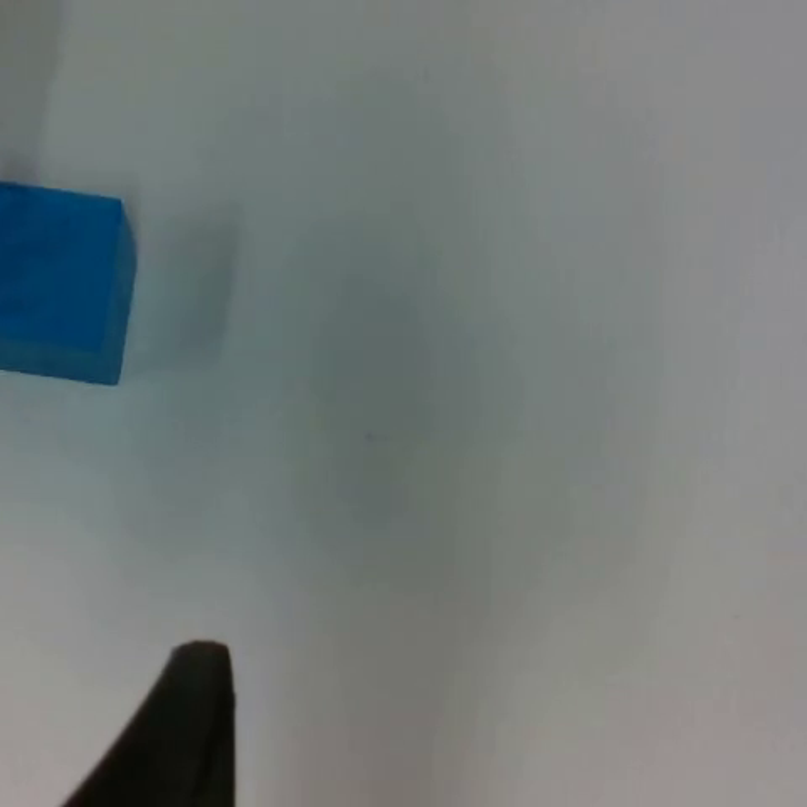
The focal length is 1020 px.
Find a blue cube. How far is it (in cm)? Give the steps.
Pixel: (37, 298)
Opposite edges: (26, 371), (53, 190)
Apparent size = sqrt((53 - 26)**2 + (371 - 190)**2) = 183 px
Physical size ~ 6.2 cm
Depth = focal length * physical size / apparent size = 1020 * 6.2 / 183 = 34.6 cm
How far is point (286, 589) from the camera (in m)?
0.348
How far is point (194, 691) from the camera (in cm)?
9.9
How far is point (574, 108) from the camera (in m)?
0.394
